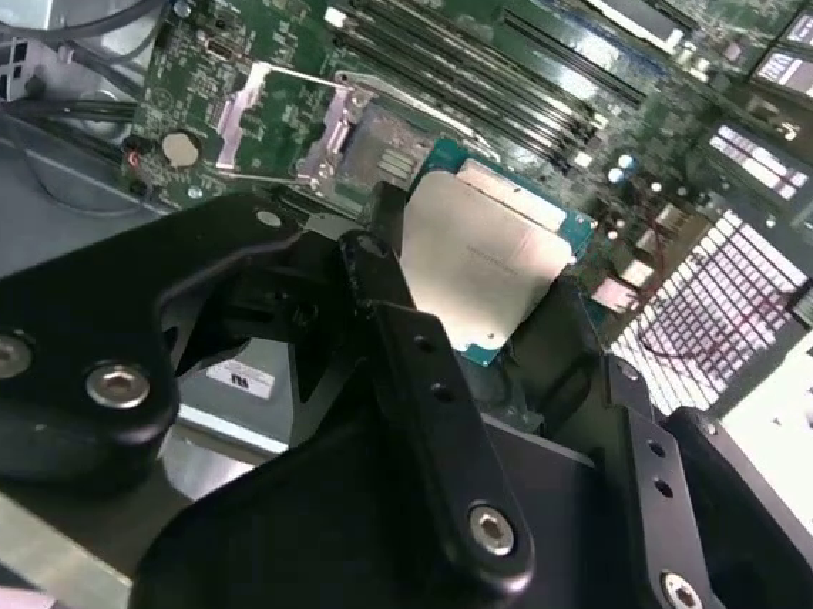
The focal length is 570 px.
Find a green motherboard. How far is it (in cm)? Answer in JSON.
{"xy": [312, 70], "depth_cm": 30.4}
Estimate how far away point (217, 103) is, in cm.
31.3
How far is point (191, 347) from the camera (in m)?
0.100
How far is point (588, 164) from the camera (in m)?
0.308
